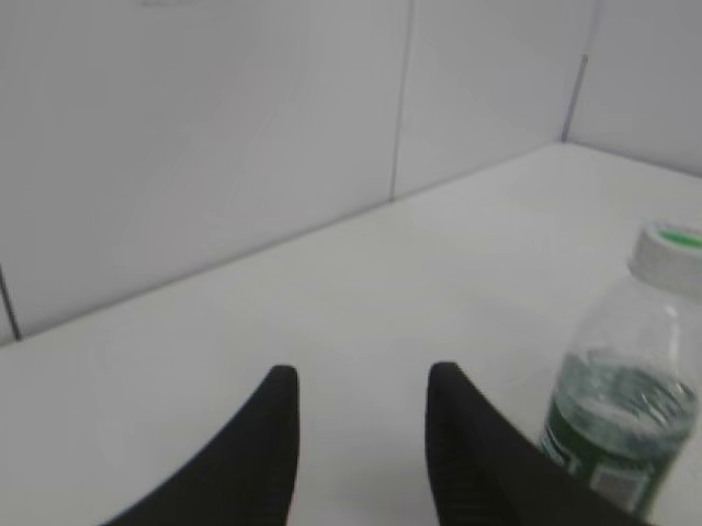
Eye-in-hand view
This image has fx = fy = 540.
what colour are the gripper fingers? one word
Black
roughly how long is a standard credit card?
A standard credit card is about 8.6 cm long.
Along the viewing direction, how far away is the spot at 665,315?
0.265 metres
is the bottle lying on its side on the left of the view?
No, it's standing upright on the right side of the view.
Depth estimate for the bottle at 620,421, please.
0.268 metres
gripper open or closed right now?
It's open, with a clear gap between the two fingers.
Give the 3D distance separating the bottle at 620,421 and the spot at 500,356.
0.157 metres
